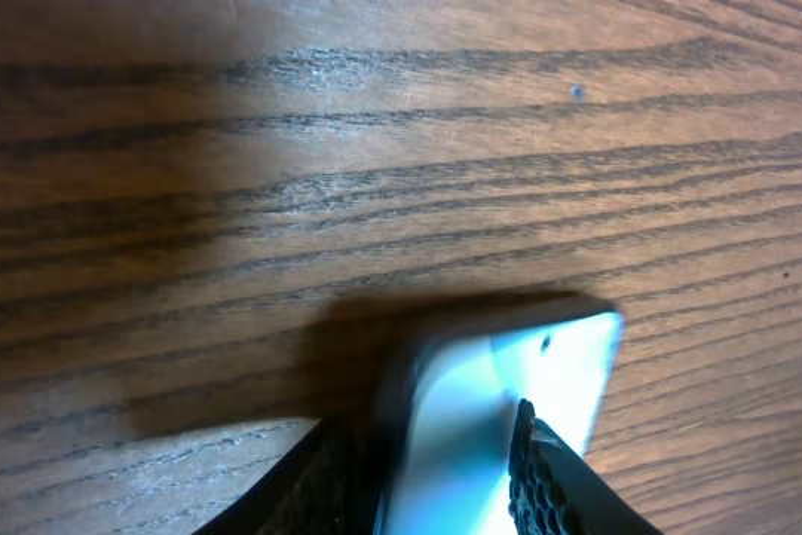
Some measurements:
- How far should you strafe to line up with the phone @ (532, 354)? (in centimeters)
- 2.0 centimeters right.
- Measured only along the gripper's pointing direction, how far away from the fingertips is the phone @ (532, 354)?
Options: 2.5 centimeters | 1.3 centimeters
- 1.3 centimeters
